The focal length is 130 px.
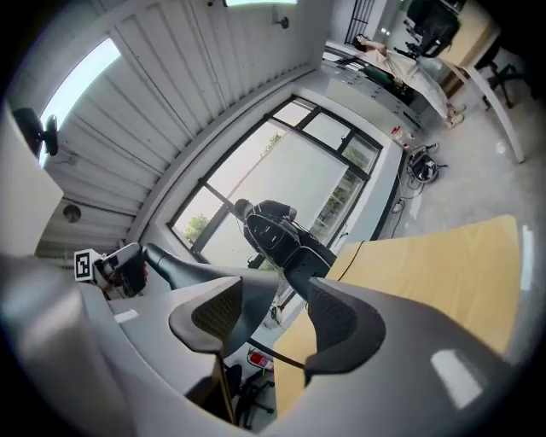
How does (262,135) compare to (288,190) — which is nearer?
(288,190)

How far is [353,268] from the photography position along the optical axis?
414 mm

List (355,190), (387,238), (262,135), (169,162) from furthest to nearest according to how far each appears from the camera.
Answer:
(262,135) > (355,190) > (169,162) > (387,238)

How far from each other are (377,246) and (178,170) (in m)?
2.23

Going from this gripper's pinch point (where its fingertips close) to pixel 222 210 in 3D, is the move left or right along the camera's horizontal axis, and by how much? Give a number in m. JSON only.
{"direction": "left", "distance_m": 0.755}

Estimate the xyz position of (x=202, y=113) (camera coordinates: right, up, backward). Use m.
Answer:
(-1.039, 1.470, -1.421)

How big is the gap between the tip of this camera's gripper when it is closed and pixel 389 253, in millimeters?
402

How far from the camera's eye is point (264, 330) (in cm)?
125.6

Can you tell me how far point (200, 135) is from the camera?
1.61m

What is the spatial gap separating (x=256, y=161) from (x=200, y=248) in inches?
63.01

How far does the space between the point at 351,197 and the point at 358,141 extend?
4.132ft

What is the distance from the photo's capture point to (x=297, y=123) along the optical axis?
213.4cm

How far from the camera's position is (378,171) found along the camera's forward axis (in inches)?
62.66

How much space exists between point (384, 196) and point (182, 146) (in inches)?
117.71

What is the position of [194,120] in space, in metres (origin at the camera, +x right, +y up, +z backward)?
(-1.143, 1.337, -1.404)

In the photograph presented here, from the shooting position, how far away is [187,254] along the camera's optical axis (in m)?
1.59

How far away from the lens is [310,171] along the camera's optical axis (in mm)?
1922

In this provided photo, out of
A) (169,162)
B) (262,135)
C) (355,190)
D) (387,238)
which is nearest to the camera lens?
(387,238)

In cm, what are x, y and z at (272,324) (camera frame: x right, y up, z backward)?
(-2.5, -131.9, -126.8)

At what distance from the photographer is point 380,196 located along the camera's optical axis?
4.807 ft

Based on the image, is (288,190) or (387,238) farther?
(288,190)

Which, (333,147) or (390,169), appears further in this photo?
(333,147)

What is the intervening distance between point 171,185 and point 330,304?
222.2 centimetres

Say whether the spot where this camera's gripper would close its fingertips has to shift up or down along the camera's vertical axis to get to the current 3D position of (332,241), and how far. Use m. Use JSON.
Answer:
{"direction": "down", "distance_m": 0.326}

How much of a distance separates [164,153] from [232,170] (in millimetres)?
1053

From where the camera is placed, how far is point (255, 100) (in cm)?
177.2

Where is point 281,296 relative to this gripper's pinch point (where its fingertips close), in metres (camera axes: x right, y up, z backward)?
(0.110, -1.109, -1.542)
